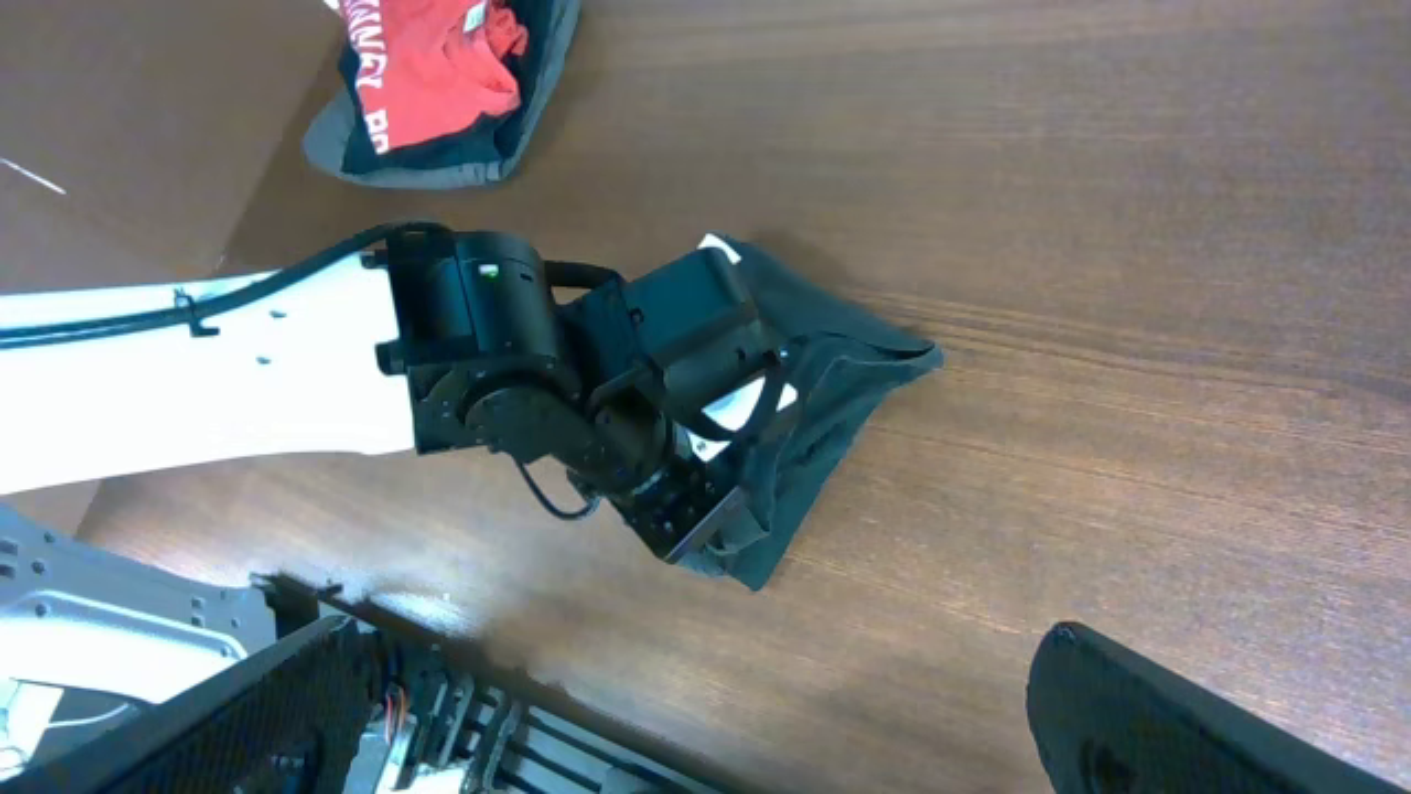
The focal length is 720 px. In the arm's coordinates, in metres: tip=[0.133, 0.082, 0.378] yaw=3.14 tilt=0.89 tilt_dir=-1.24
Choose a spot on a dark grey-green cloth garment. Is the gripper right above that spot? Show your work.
Dark grey-green cloth garment: at (854, 356)
Spot straight below the gripper: (943, 689)
Error right in the picture ~ -0.030 m
Error up in the picture ~ 0.213 m
Picture right, in the arm's axes = (cos(yaw), sin(yaw)) = (cos(3.14), sin(3.14)) = (-1.000, 0.002)
Picture up, in the arm's axes = (-sin(yaw), cos(yaw)) = (-0.002, -1.000)
Move = error right * picture right + error up * picture up = -0.030 * (-1.000, 0.002) + 0.213 * (-0.002, -1.000) = (0.030, -0.213) m
Goal = tip + move = (0.133, 0.082) + (0.030, -0.213) = (0.163, -0.131) m
Distance to move = sqrt(0.030**2 + (-0.213)**2) = 0.215 m
Lined up (within 0.02 m)? 0.215 >= 0.02, so no
